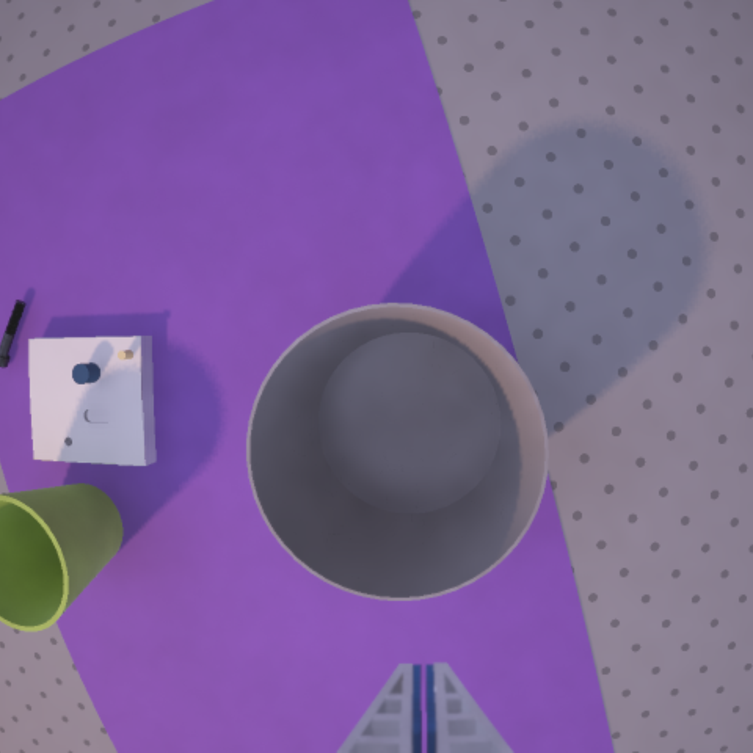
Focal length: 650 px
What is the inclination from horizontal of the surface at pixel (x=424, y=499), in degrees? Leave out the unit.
0
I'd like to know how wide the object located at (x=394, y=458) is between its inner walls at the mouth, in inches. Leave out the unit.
5
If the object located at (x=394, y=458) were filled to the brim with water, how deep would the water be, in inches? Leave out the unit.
4
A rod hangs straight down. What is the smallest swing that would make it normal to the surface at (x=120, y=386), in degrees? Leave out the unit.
0
